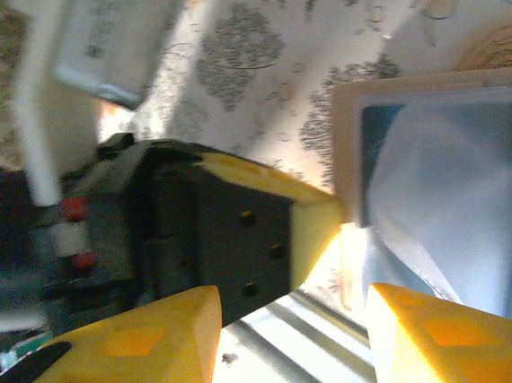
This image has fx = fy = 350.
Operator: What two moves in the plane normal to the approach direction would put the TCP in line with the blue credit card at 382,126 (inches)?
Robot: Right: 1.4 inches, up: 1.1 inches.
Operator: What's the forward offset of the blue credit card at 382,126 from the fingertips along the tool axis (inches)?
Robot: Roughly 2.5 inches.
